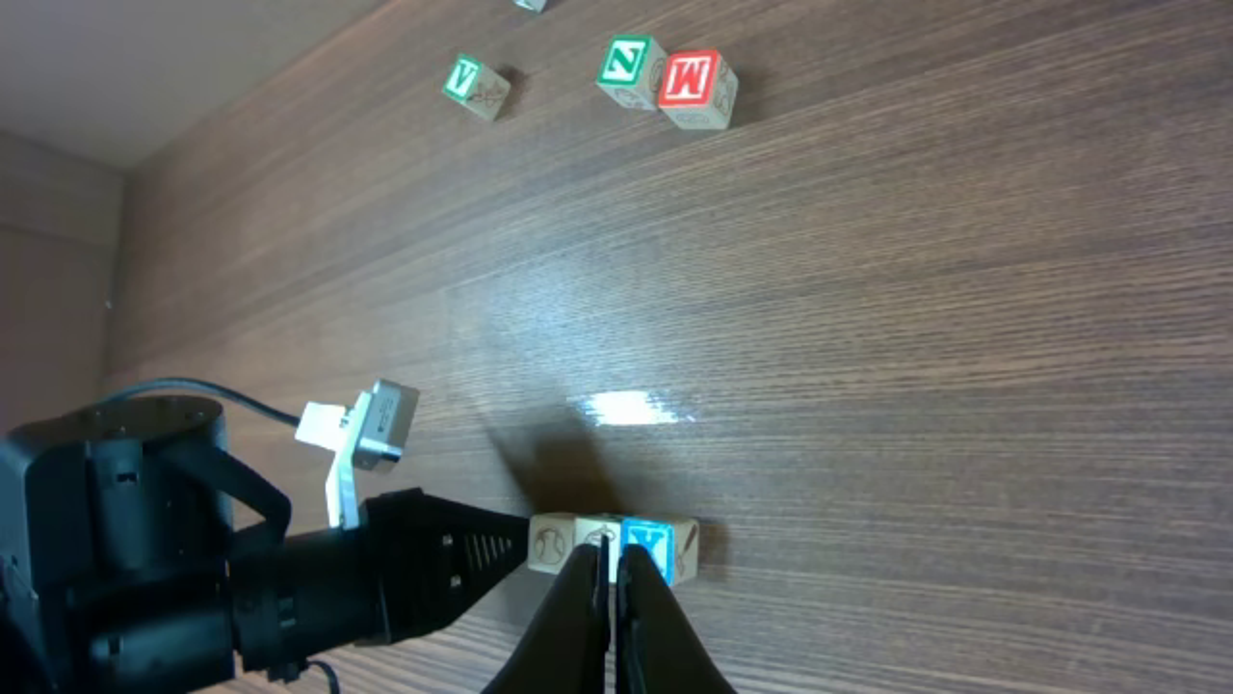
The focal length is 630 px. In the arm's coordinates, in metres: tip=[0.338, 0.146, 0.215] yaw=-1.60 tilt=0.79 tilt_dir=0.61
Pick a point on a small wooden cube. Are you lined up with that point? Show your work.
Small wooden cube: at (476, 87)
Where the gripper would land if lowered vertically: (867, 499)
Gap right in the image ~ -0.233 m
Gap up in the image ~ 0.269 m
Image right, in the arm's axes = (cos(yaw), sin(yaw)) = (cos(-1.60), sin(-1.60)) = (-0.029, -1.000)
Image up, in the arm's axes = (-sin(yaw), cos(yaw)) = (1.000, -0.029)
Move = gap right * image right + gap up * image up = -0.233 * (-0.029, -1.000) + 0.269 * (1.000, -0.029) = (0.276, 0.225) m
Target = tip + move = (0.338, 0.146) + (0.276, 0.225) = (0.614, 0.371) m
Distance to move = sqrt(0.276**2 + 0.225**2) = 0.356 m
Lined up (within 0.02 m)? 0.356 >= 0.02, so no
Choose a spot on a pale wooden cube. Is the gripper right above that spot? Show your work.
Pale wooden cube: at (636, 58)
Where the gripper would land if lowered vertically: (867, 499)
Gap right in the image ~ -0.102 m
Gap up in the image ~ 0.241 m
Image right, in the arm's axes = (cos(yaw), sin(yaw)) = (cos(-1.60), sin(-1.60)) = (-0.029, -1.000)
Image up, in the arm's axes = (-sin(yaw), cos(yaw)) = (1.000, -0.029)
Move = gap right * image right + gap up * image up = -0.102 * (-0.029, -1.000) + 0.241 * (1.000, -0.029) = (0.244, 0.095) m
Target = tip + move = (0.338, 0.146) + (0.244, 0.095) = (0.582, 0.241) m
Distance to move = sqrt(0.244**2 + 0.095**2) = 0.262 m
Lined up (within 0.02 m)? 0.262 >= 0.02, so no
